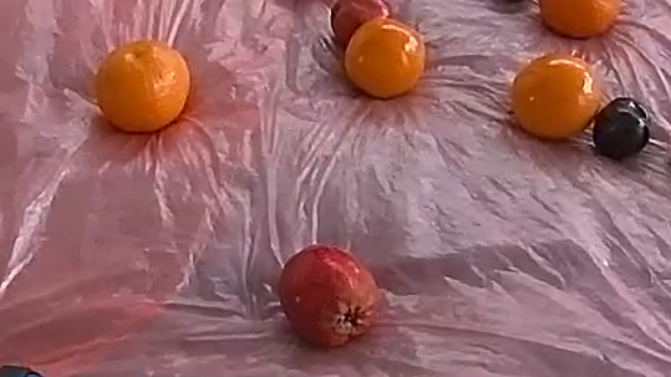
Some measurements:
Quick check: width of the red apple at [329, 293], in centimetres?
3.2 cm
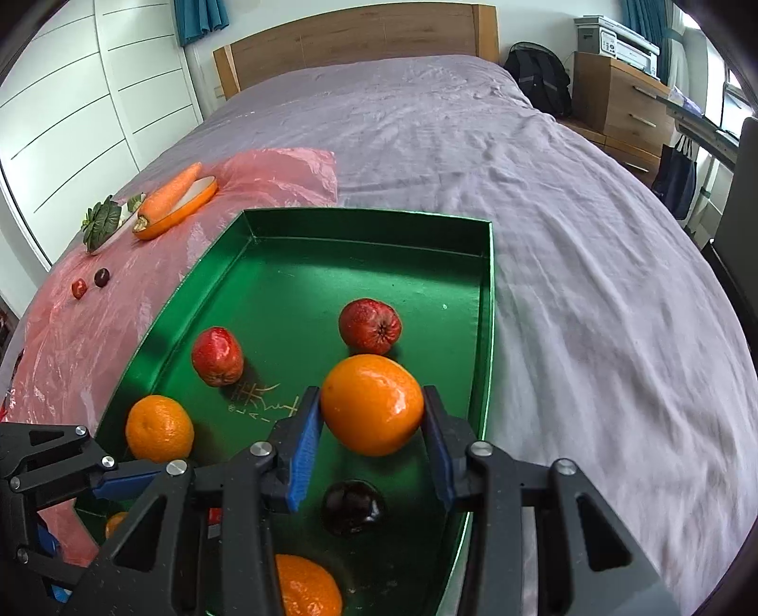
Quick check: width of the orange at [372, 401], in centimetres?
3.9 cm
